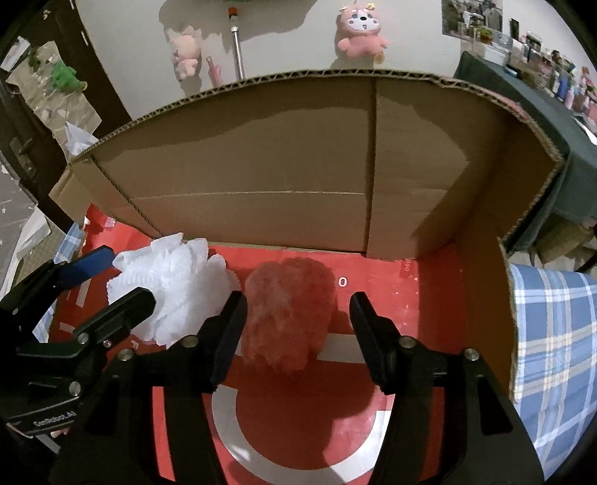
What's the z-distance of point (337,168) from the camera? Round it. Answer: 11 cm
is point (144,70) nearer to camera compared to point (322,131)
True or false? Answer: False
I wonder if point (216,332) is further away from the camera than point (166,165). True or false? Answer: False
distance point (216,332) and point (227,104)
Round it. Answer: 10 cm
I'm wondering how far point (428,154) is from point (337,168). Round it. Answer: 5 cm
